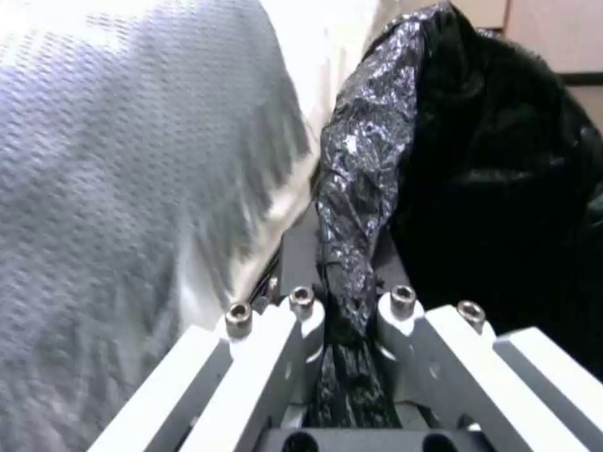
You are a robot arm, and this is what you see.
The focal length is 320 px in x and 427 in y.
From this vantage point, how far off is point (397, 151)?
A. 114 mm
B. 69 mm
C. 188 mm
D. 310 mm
A. 114 mm
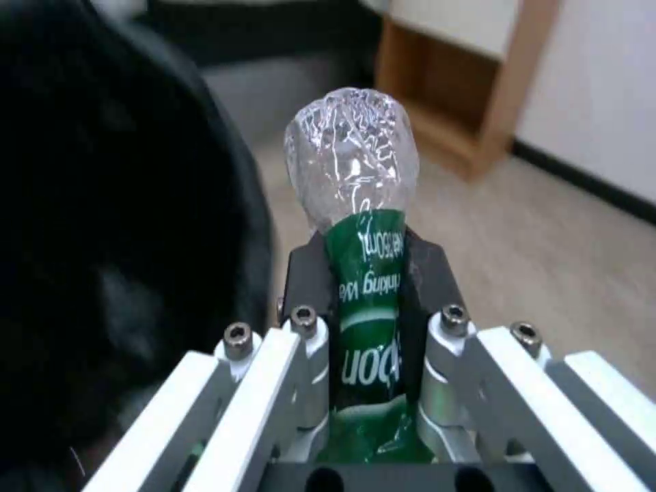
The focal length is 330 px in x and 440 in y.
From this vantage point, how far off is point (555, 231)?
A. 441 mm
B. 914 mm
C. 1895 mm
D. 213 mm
B. 914 mm
